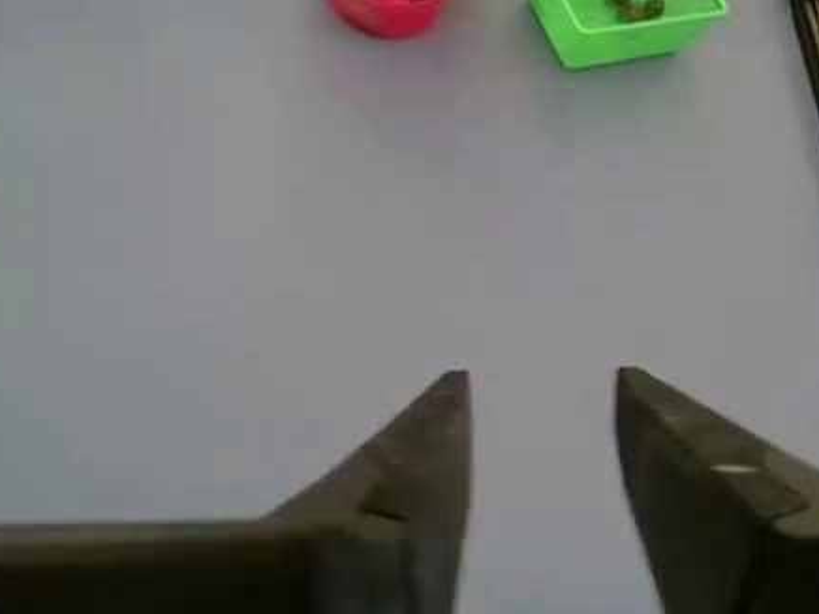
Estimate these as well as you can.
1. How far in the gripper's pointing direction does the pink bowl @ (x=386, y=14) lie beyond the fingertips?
In the pointing direction, the distance still to close between the jaws and the pink bowl is 42.6 cm.
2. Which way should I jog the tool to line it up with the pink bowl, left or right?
Measured against the claw, the pink bowl lies left.
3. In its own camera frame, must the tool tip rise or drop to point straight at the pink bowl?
As shown by the wrist cam, the gripper reaches the pink bowl in aim by moving up.
